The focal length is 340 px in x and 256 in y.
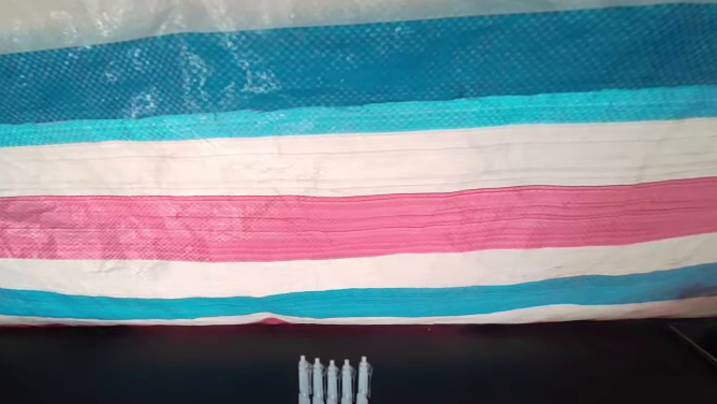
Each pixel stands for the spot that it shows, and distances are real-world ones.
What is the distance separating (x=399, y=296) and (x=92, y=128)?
31.2 centimetres

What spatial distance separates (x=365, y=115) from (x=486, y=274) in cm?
21.4

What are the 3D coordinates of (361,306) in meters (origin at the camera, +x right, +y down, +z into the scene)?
(0.004, 0.141, 0.328)

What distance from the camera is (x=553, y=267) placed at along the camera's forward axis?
0.331 m

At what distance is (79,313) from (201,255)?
20.8 centimetres

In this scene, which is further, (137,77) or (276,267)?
(276,267)

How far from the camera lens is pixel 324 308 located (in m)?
0.324

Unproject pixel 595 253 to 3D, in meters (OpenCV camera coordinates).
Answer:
(0.207, 0.063, 0.328)

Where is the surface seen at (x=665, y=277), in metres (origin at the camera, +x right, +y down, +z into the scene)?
(0.314, 0.107, 0.386)

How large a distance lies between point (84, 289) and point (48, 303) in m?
0.080

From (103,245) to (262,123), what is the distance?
202 mm

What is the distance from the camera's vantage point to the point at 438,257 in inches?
11.65

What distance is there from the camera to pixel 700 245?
35.7cm

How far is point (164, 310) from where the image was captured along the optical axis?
30.4cm

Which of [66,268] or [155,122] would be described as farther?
[66,268]

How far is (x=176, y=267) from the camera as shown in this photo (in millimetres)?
266

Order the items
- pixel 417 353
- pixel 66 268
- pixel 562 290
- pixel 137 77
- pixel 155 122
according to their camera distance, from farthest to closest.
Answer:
pixel 417 353, pixel 562 290, pixel 66 268, pixel 155 122, pixel 137 77

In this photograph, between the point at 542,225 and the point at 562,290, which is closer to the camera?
the point at 542,225

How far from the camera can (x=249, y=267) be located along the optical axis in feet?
0.886

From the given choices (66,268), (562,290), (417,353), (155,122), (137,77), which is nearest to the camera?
(137,77)

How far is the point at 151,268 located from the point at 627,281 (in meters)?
0.472

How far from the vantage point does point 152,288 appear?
0.274m

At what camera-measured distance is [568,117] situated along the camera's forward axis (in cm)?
25.2
